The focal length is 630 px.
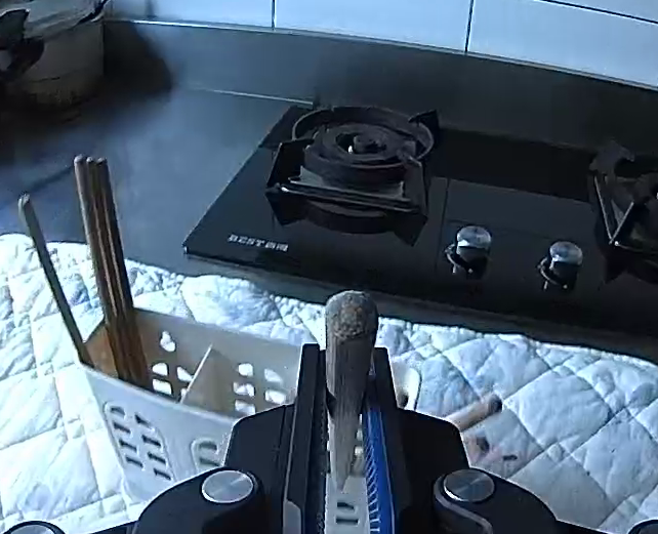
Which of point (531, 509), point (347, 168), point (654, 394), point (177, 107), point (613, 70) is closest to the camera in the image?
point (531, 509)

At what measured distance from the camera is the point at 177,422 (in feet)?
1.105

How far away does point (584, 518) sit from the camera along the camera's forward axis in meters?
0.418

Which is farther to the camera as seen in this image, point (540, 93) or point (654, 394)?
point (540, 93)

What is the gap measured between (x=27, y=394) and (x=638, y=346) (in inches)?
23.06

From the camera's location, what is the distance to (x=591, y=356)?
556 millimetres

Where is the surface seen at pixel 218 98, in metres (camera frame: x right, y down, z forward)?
(-0.191, -0.287, 1.049)

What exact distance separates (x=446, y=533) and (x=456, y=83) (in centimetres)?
96.1

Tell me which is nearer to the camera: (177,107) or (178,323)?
(178,323)

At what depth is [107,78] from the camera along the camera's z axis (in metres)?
1.102

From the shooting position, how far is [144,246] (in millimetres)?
708

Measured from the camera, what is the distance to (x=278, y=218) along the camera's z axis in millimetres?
756

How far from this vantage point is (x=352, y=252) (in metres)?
0.713

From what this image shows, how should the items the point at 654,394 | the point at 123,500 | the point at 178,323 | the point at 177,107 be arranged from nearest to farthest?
1. the point at 178,323
2. the point at 123,500
3. the point at 654,394
4. the point at 177,107

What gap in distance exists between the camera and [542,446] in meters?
0.475

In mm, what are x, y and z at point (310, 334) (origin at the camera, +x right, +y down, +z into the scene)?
(-17, 62, 572)

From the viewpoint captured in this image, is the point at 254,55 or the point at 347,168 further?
the point at 254,55

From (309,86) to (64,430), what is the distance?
735 millimetres

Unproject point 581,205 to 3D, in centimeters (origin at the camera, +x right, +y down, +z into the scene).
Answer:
(34.3, -7.9, 80.8)

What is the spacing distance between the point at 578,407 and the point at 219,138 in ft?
2.142

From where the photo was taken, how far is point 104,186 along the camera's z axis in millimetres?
356

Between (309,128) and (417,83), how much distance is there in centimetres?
23.6

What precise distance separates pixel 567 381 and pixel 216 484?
50.3 centimetres
